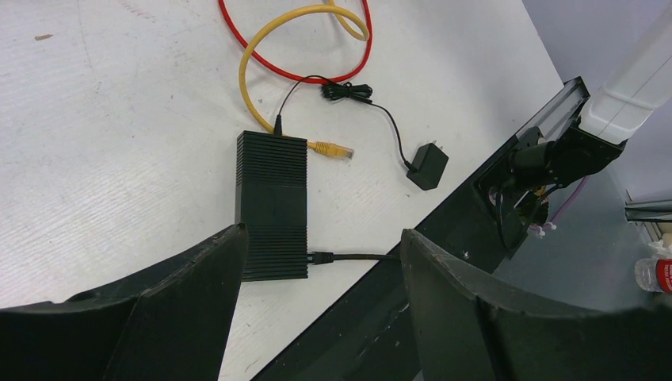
From the fingertips, the distance to the yellow plug at (330, 150) comes to 24.0 cm.
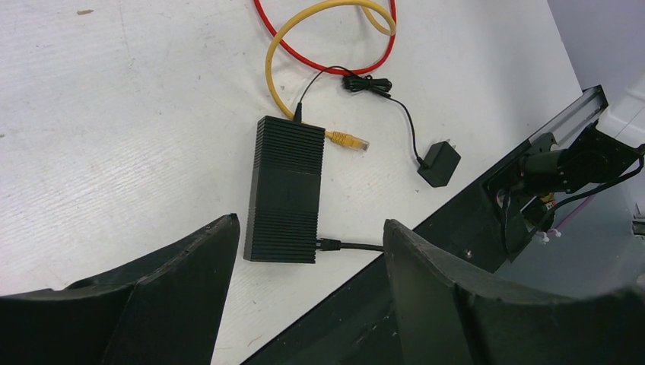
From the fingertips, the distance to the yellow plug at (345, 140) comes to 23.5 cm.
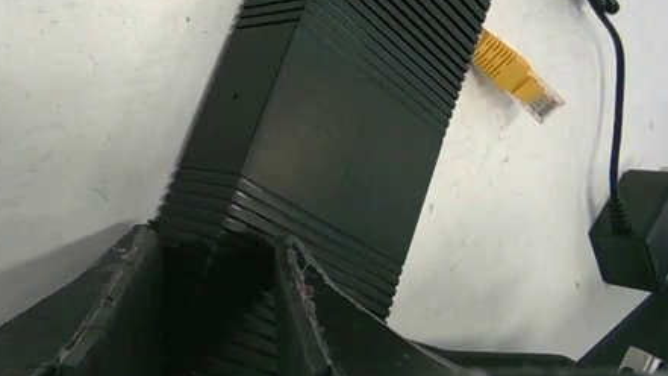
From the fingertips, the distance to the yellow plug at (500, 62) comes to 14.1 cm.
